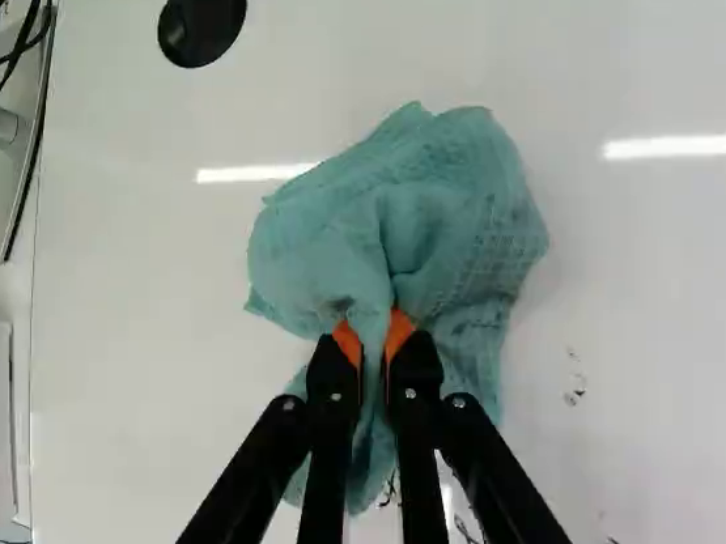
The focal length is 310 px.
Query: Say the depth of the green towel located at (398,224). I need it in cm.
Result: 14.5 cm
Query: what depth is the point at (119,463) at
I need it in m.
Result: 0.264 m
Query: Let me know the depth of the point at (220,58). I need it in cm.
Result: 25.8 cm
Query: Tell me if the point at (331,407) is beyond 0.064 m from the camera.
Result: Yes
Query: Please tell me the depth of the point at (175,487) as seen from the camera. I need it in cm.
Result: 24.9 cm
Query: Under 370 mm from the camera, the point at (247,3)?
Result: Yes
